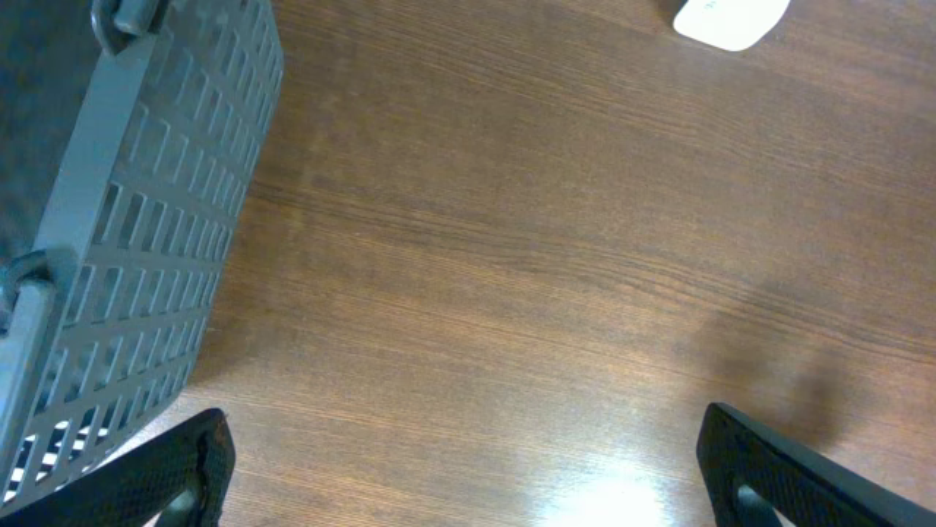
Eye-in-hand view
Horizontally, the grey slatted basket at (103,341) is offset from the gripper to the left.
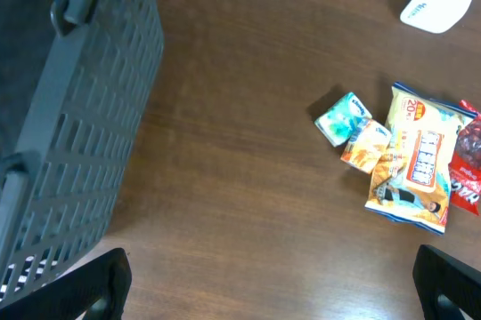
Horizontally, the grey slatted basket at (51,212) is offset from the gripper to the left.
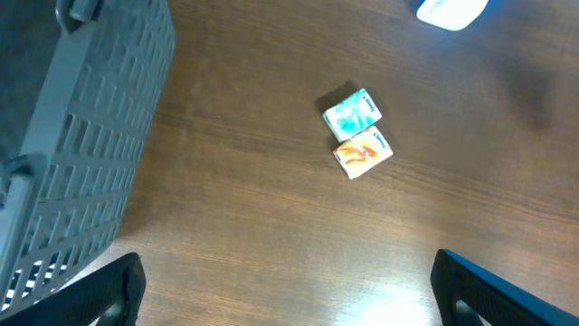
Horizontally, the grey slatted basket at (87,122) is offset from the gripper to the left.
